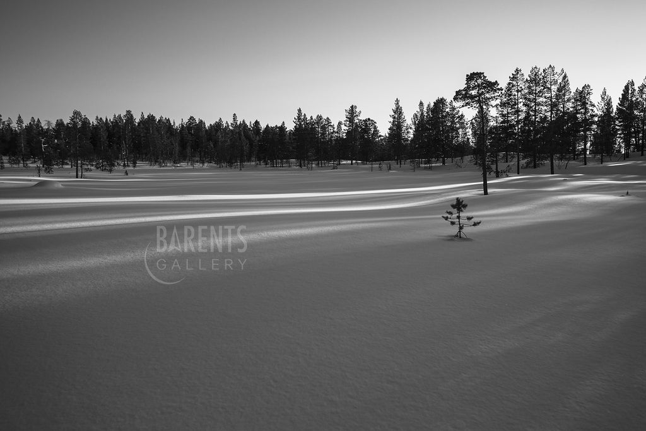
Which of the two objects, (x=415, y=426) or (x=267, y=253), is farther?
(x=267, y=253)

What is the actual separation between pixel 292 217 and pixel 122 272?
6570mm

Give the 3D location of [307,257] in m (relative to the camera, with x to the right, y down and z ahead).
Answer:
(-0.31, 0.83, 6.43)

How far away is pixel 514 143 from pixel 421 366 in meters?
49.2

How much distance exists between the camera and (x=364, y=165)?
69375 mm

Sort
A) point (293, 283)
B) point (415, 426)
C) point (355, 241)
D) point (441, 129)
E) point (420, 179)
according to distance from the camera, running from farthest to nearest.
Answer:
1. point (441, 129)
2. point (420, 179)
3. point (355, 241)
4. point (293, 283)
5. point (415, 426)

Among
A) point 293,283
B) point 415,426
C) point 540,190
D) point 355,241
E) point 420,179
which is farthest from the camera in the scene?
point 420,179

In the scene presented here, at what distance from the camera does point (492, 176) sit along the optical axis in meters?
38.5

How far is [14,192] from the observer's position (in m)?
21.0

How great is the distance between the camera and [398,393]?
2.54 m

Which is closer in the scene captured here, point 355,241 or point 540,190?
point 355,241

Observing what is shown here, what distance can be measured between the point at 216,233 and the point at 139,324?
519cm

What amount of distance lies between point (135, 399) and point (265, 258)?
3.97 metres

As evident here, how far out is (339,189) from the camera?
26.2m

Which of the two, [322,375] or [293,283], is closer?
[322,375]

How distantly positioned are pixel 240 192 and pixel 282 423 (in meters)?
22.7

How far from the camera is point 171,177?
45594 millimetres

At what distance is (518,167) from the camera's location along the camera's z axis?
1614 inches

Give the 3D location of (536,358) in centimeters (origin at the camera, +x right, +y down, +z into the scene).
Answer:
(198, 133, 302)

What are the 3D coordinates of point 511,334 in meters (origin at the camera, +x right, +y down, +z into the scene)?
(2.01, 1.26, 3.46)

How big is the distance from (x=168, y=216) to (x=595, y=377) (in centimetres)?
1183

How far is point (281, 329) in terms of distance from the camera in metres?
3.52

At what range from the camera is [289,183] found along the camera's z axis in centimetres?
3170
